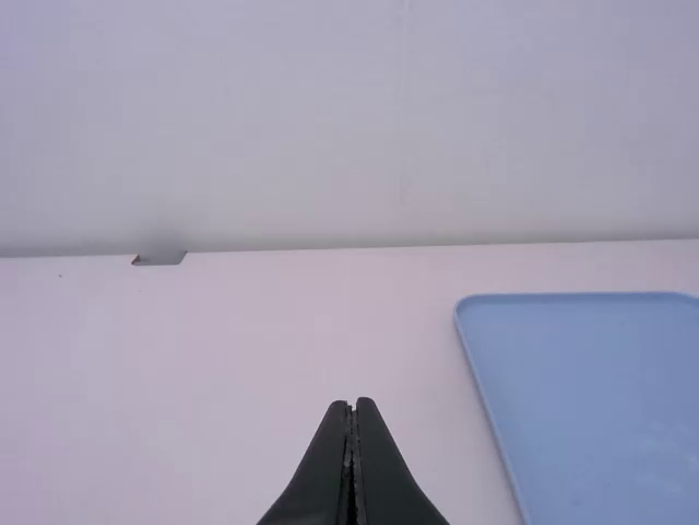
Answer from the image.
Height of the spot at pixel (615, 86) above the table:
20 cm
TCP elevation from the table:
20 cm
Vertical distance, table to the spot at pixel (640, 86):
20 cm
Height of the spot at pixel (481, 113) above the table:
17 cm
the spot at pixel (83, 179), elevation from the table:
9 cm
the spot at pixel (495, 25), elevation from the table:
26 cm
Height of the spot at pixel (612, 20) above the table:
26 cm
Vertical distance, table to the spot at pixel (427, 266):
0 cm
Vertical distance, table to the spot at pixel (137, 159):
12 cm
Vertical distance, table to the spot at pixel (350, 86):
20 cm
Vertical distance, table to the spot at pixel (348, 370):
0 cm
